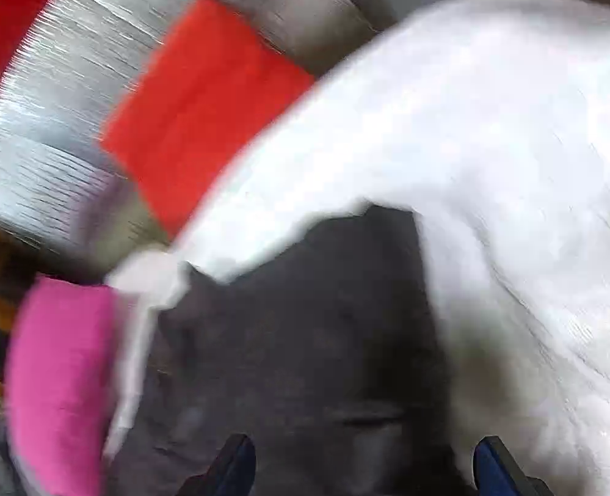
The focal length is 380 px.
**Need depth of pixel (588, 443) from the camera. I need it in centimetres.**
9.5

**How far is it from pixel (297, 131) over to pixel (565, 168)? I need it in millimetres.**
348

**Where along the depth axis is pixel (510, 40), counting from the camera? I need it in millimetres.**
264

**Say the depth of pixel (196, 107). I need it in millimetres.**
663

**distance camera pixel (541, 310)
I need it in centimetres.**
14.0

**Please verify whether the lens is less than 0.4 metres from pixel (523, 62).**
yes

